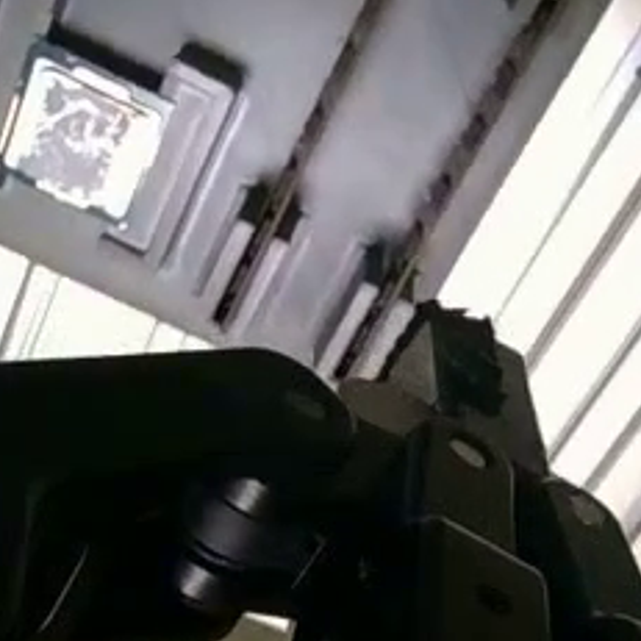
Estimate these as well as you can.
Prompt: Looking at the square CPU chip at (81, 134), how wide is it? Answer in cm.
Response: 4 cm.

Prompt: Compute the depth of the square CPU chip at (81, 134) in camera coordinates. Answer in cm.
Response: 28 cm.

